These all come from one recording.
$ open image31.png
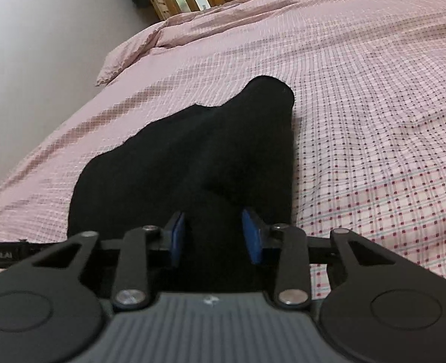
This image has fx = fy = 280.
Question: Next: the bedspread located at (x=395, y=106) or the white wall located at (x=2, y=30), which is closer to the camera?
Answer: The bedspread.

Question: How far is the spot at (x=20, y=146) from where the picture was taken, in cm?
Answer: Roughly 147 cm.

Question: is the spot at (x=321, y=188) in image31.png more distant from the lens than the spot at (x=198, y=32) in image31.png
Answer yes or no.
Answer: No.

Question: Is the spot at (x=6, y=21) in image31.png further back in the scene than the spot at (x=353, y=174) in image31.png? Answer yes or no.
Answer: Yes.

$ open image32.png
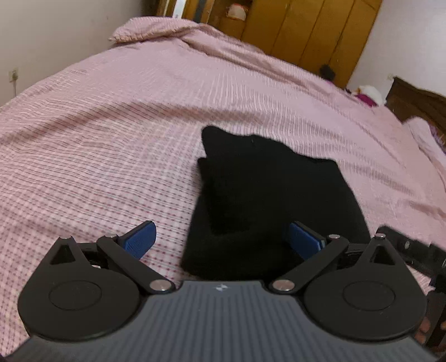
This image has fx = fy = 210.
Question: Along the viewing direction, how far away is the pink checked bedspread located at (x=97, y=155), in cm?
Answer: Roughly 22 cm.

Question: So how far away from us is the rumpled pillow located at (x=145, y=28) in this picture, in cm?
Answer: Roughly 67 cm.

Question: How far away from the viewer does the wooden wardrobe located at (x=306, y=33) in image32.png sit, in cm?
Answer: Roughly 219 cm.

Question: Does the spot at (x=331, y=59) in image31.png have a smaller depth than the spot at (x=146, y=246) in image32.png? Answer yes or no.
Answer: No.

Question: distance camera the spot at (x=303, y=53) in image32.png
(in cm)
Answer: Roughly 238 cm.

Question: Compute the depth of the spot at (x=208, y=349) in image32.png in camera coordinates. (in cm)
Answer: Roughly 4 cm.

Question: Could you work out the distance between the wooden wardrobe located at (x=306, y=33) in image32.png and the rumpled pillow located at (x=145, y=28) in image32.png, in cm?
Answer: Roughly 250 cm.

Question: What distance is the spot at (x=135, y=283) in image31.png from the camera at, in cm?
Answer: Roughly 6 cm.

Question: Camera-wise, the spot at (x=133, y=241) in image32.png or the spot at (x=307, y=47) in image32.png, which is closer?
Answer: The spot at (x=133, y=241) in image32.png.

